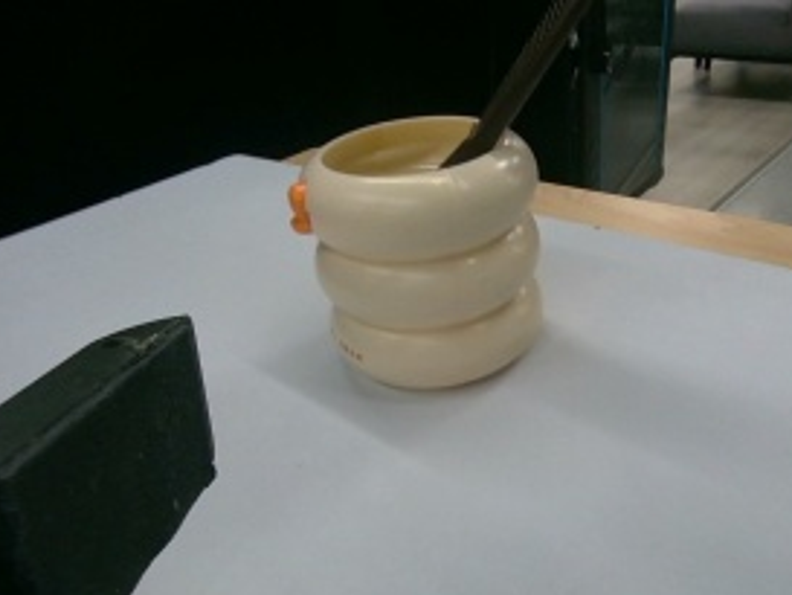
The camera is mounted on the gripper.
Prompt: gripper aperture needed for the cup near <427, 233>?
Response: About 0.10 m.

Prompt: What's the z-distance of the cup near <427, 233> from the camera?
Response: That's 0.24 m.

